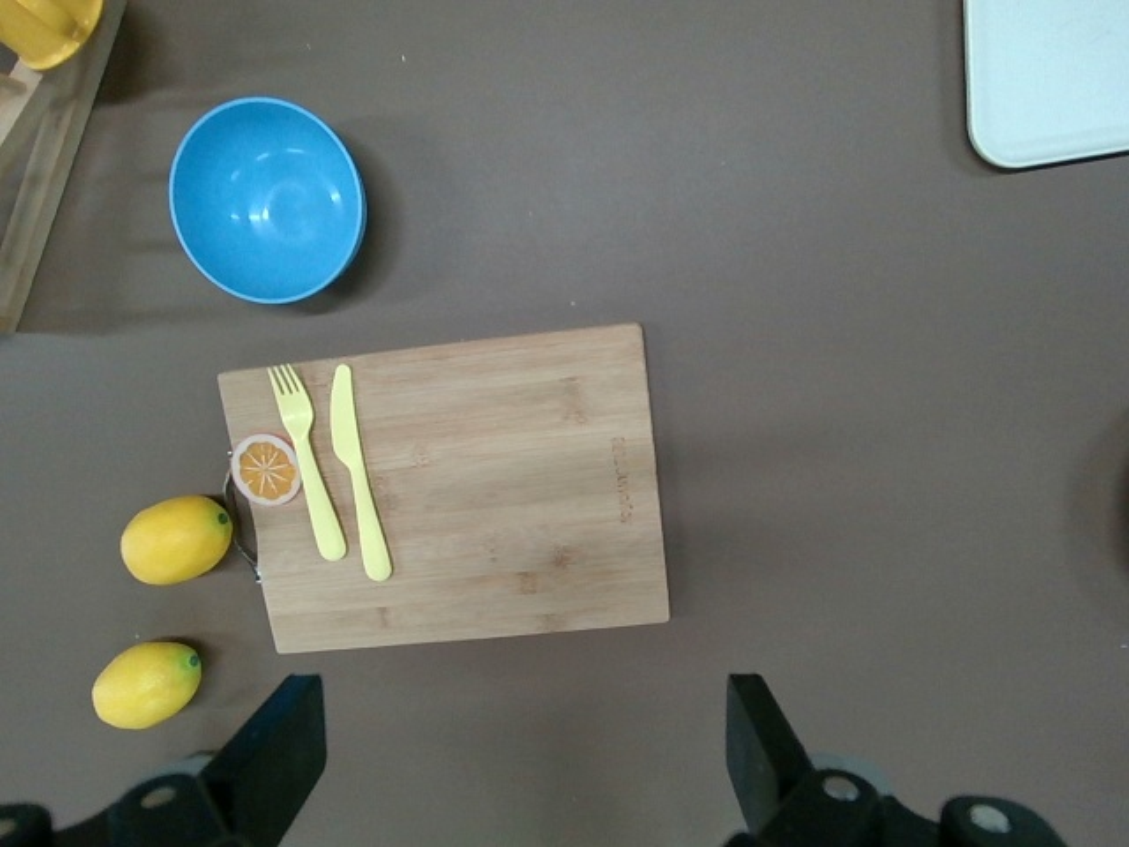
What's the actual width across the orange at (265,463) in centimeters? around 5.4 cm
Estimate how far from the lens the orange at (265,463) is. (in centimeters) around 53.6 cm
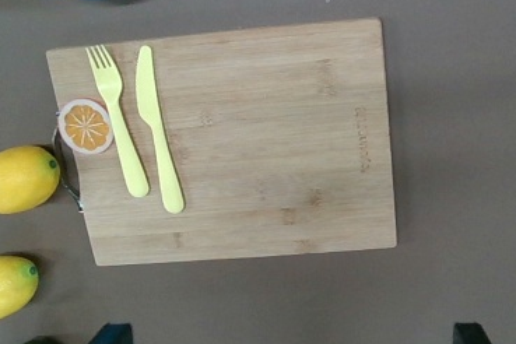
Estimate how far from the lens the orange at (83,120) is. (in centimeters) around 54.5 cm
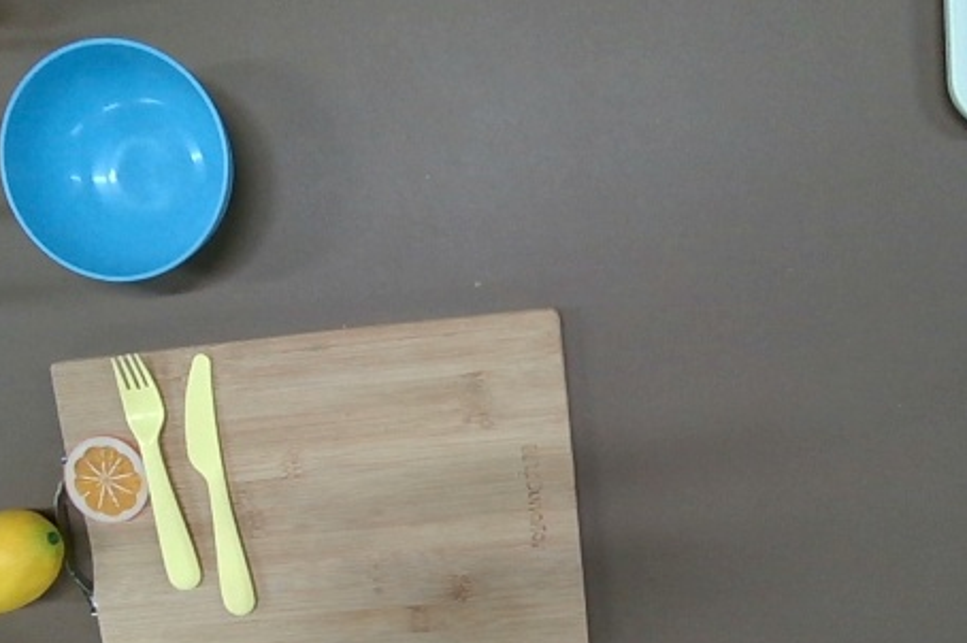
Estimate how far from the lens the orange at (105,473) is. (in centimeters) around 53.9 cm
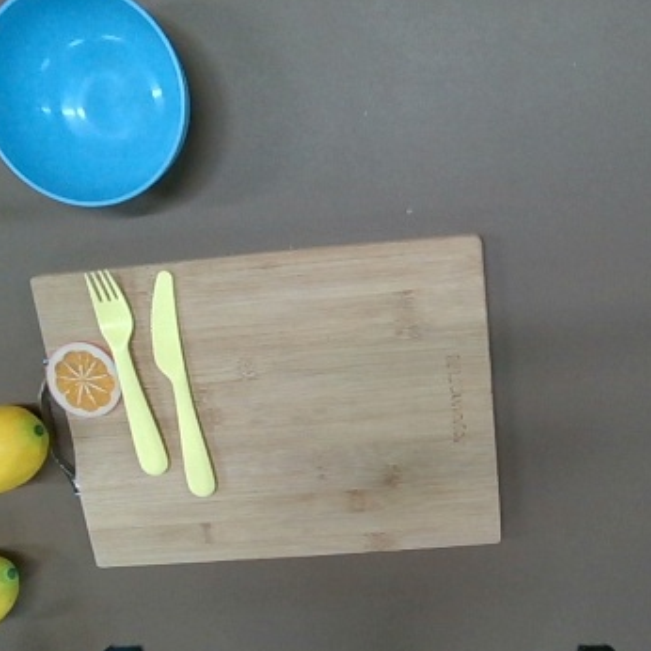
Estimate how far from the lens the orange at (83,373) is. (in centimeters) around 54.5 cm
